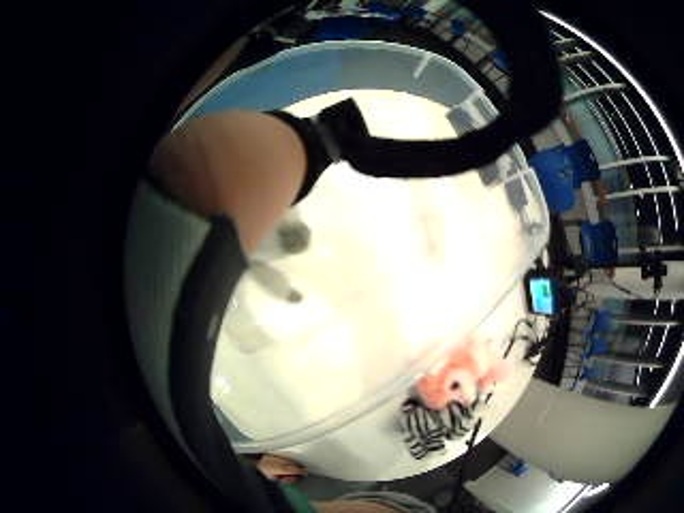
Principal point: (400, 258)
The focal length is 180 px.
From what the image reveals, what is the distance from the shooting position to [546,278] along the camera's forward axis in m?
0.346

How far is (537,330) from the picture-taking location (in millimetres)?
440

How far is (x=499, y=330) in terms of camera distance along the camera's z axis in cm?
36.1

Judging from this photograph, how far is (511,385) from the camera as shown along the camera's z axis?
384mm
